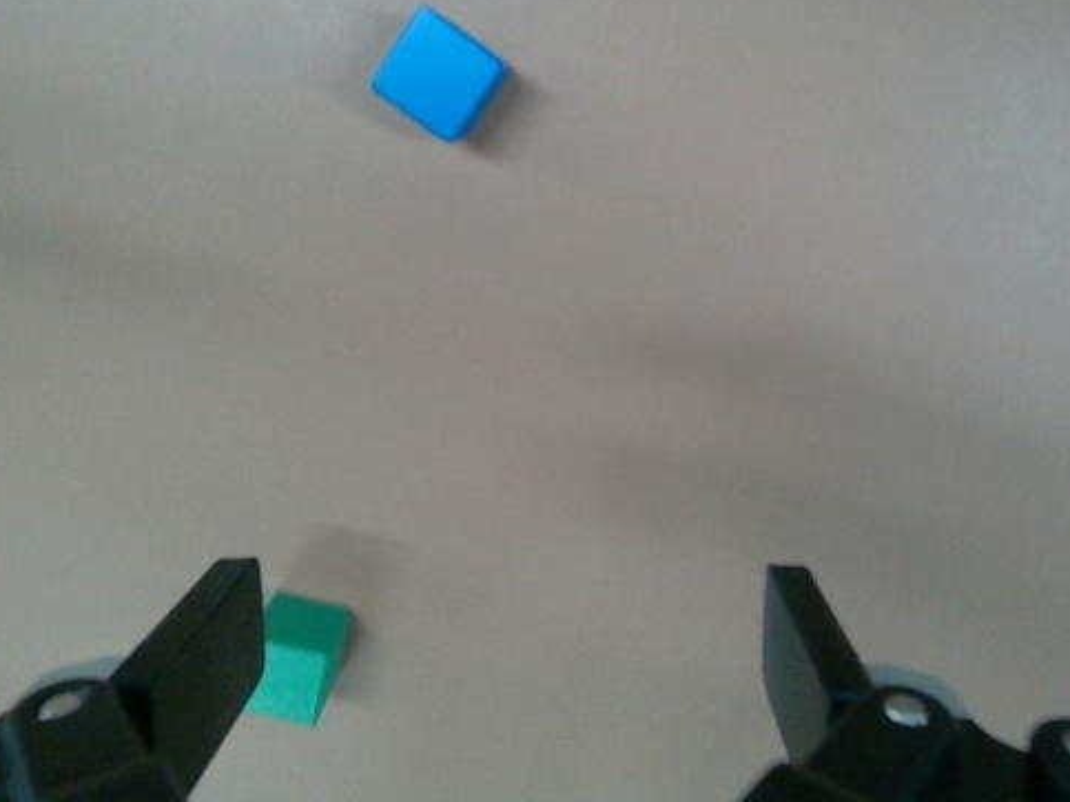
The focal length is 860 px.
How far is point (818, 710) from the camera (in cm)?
11.7
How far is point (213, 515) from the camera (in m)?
0.52
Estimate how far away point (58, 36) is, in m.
0.47
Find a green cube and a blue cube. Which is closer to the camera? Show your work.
Green cube: at (297, 656), depth: about 48.6 cm
Blue cube: at (439, 76), depth: about 42.3 cm
Compare the depths: 42.3 < 48.6
Closer: blue cube
